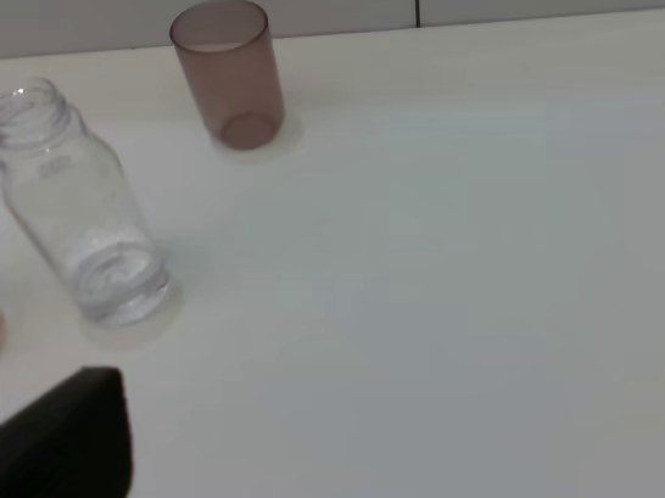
Query: Quick one: depth of the mauve cup, in centimetres? No need to be exact.
Result: 53
Query: Could you tell me whether the mauve cup would fit into a gap 8.4 cm wide?
Result: yes
Query: So how long's the mauve cup, in centimetres? No need to be exact.
Result: 11
Query: Need depth of the bottle from the camera. [centimetres] No need to be exact.
Result: 40
